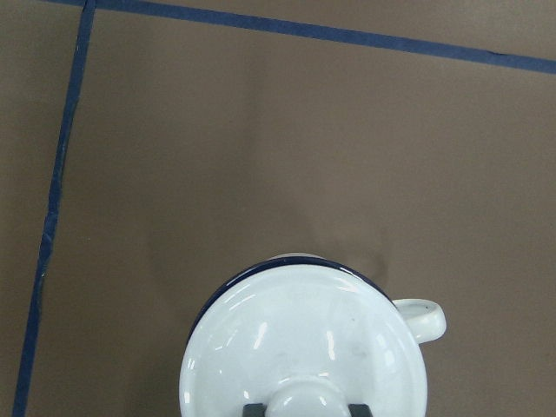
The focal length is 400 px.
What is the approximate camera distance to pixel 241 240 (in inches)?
11.49

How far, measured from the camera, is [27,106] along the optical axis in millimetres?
300

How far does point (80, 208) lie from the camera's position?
0.974ft

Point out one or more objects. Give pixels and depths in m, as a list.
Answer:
- white round knobbed lid (294, 347): 0.160 m

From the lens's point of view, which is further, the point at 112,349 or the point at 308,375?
the point at 112,349

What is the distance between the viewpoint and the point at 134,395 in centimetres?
29.1

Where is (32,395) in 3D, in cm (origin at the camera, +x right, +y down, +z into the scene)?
(-17.9, 13.5, 29.2)

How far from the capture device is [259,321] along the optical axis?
0.531 feet

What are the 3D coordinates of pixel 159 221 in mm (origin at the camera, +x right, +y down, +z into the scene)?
(-87, 8, 294)

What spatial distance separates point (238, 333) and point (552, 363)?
0.245 metres

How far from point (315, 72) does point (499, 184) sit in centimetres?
15.2

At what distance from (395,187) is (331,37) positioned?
0.117 m

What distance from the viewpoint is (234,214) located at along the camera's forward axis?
292 millimetres

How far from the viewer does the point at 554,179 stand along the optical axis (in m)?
0.282

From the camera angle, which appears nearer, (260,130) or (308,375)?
(308,375)

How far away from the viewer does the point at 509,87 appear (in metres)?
0.285

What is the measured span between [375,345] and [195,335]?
0.240ft
